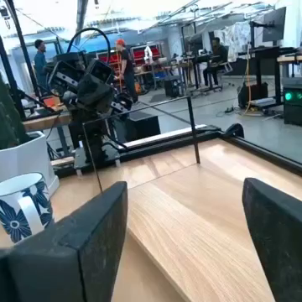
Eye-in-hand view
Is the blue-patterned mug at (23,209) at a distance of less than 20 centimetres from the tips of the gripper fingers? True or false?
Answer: false
